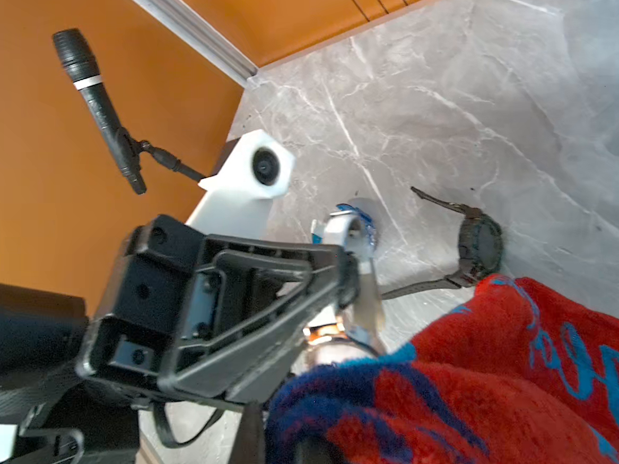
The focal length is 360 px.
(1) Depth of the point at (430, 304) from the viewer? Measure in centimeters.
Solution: 35.8 centimetres
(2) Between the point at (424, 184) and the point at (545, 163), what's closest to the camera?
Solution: the point at (545, 163)
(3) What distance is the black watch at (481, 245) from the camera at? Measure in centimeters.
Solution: 30.0 centimetres
